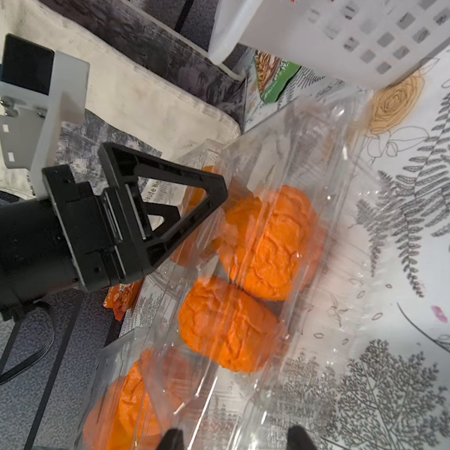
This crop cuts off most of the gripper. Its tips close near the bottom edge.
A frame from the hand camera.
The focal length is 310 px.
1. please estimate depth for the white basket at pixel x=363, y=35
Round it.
16 centimetres
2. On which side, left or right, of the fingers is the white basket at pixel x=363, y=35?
right
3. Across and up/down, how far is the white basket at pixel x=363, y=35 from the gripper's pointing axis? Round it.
right: 7 centimetres; up: 12 centimetres
